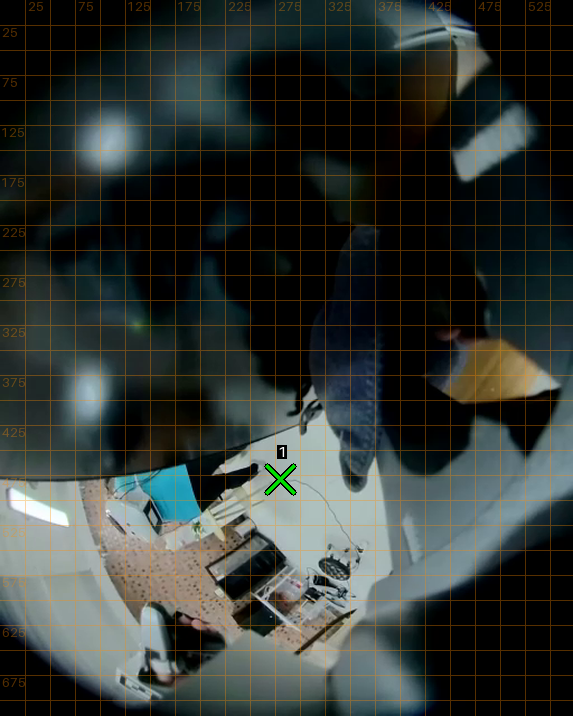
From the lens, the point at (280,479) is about 5.0 ft away.
